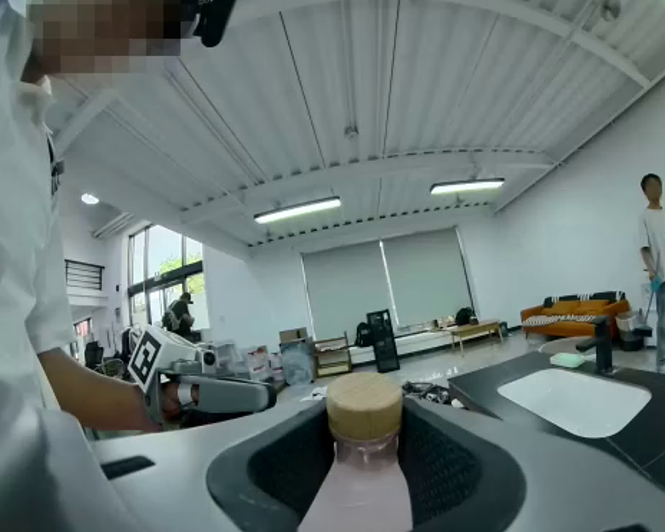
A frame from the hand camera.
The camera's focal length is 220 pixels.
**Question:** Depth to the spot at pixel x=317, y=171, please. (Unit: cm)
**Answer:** 272.4 centimeters.

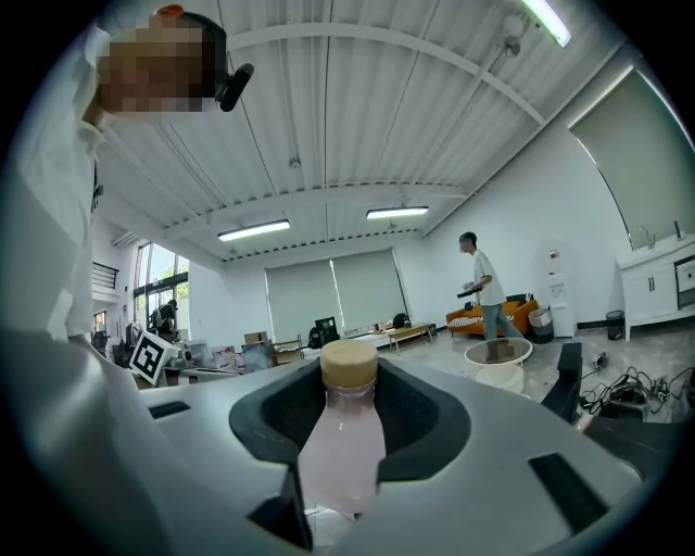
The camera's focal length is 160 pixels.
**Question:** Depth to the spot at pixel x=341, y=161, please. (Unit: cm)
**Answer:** 182.8 centimeters.

